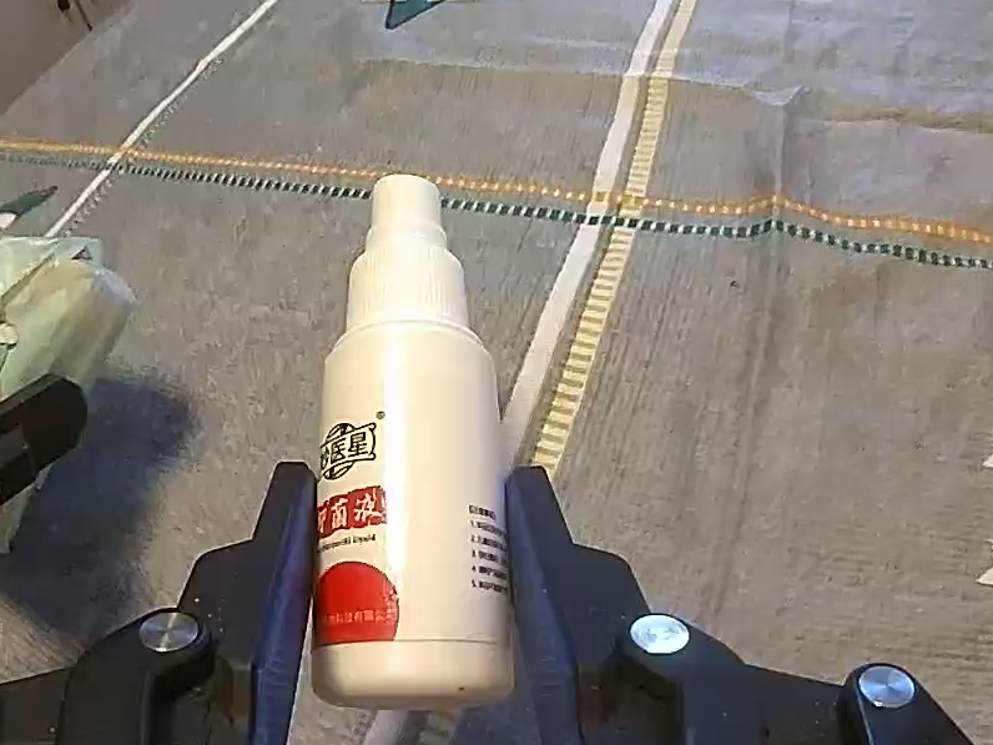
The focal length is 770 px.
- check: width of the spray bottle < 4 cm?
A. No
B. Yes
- B
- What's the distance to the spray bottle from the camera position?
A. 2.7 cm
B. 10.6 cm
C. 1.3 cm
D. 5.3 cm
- B
